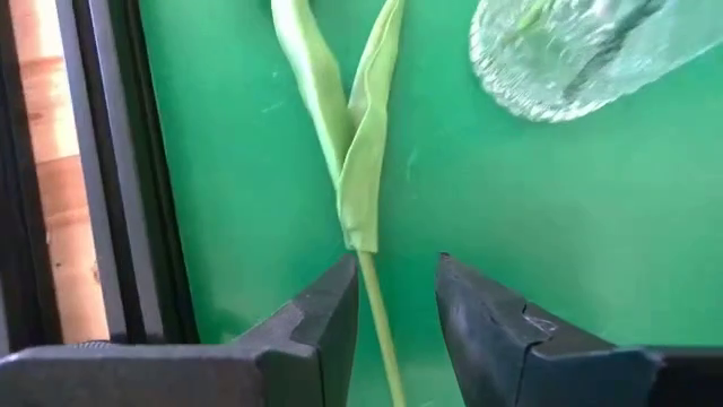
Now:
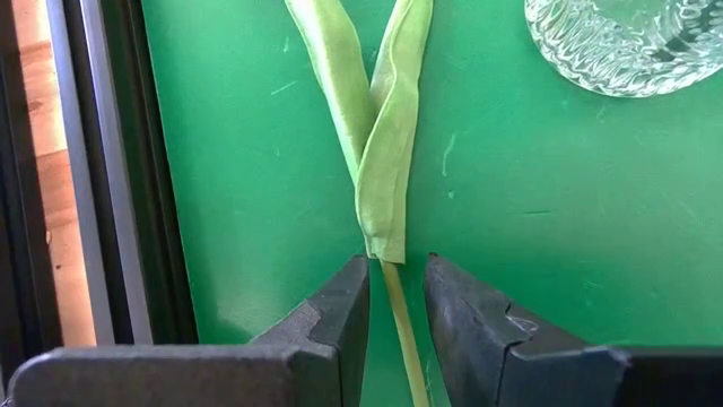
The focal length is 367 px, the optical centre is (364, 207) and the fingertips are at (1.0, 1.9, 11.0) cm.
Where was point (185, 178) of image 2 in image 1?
[184, 182]
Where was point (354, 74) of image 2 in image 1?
[335, 97]
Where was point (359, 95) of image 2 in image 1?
[340, 114]
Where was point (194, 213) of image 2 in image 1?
[192, 214]
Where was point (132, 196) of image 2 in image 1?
[142, 197]
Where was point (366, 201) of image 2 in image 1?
[346, 201]
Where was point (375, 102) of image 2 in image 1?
[353, 120]
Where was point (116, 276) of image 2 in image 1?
[127, 271]
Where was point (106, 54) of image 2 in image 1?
[118, 71]
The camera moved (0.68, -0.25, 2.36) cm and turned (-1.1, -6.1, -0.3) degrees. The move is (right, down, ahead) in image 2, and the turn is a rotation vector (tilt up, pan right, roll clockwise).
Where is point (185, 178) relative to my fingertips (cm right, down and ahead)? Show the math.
In image 1: (184, 182)
Lens distortion: small
With the camera's turn undone = (184, 182) rotated by (1.1, 6.1, 0.3) degrees = (230, 175)
Parallax in x = 230 - 185 = 45 px
Pixels from centre = 230 - 364 = -134 px
Depth = (focal length * move right - pixels from centre * move ahead) / parallax = (367 * 0.68 - (-134) * 2.36) / 45 = (249.56 - (-316.24)) / 45 = 565.8 / 45 = 12.6 cm
Right of the camera = (x - centre x) * depth / focal length = (185 - 364) * 12.6 / 367 = -6.1 cm
Down from the camera = (y - centre y) * depth / focal length = (178 - 207) * 12.6 / 367 = -1.0 cm
Offset = (right, down, depth) - fingertips = (-6.1, -1.0, 12.6) - (1.0, 1.9, 11.0) = (-7.1, -2.9, 1.6) cm
Is that point where the fingertips would close? no
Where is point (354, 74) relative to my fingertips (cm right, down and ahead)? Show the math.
In image 1: (335, 97)
Lens distortion: small
With the camera's turn undone = (335, 97) rotated by (1.1, 6.1, 0.3) degrees = (375, 90)
Parallax in x = 375 - 354 = 21 px
Pixels from centre = 375 - 364 = 11 px
Depth = (focal length * move right - pixels from centre * move ahead) / parallax = (367 * 0.68 - 11 * 2.36) / 21 = (249.56 - 25.96) / 21 = 223.6 / 21 = 10.6 cm
Right of the camera = (x - centre x) * depth / focal length = (354 - 364) * 10.6 / 367 = -0.3 cm
Down from the camera = (y - centre y) * depth / focal length = (74 - 207) * 10.6 / 367 = -3.8 cm
Offset = (right, down, depth) - fingertips = (-0.3, -3.8, 10.6) - (1.0, 1.9, 11.0) = (-1.3, -5.7, -0.4) cm
Is that point where the fingertips would close? no
